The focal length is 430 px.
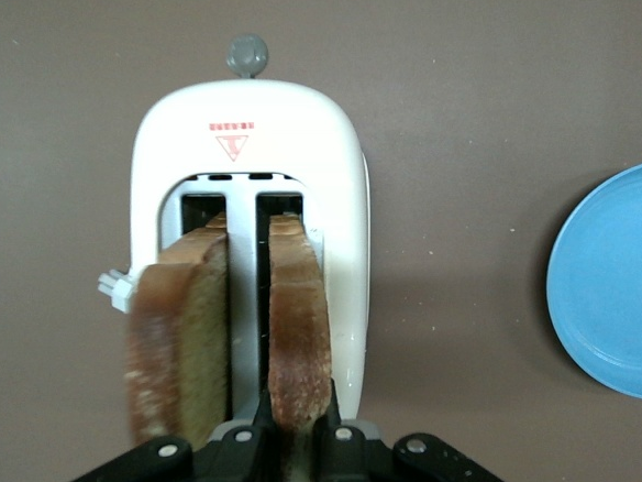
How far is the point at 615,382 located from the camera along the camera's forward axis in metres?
0.35

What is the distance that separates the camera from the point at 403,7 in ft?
1.17

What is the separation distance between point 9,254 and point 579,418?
0.55m

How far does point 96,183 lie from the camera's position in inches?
15.56

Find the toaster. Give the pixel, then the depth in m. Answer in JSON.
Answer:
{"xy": [247, 138], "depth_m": 0.217}

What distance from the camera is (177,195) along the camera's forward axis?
0.746 feet

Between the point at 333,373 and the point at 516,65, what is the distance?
0.30 meters

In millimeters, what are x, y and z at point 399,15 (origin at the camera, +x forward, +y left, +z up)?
(357, -66, 190)

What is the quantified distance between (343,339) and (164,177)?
0.13 metres

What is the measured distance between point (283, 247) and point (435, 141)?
0.750 feet

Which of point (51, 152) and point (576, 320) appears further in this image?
point (51, 152)

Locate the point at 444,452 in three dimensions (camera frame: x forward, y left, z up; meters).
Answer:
(0.109, -0.032, -0.055)

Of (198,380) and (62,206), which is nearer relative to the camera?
(198,380)

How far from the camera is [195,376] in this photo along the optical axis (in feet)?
0.59

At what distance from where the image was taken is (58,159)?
0.40m

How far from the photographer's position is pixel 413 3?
1.163ft

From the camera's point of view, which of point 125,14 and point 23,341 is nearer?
point 125,14

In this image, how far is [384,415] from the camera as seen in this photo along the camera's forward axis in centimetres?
39.0
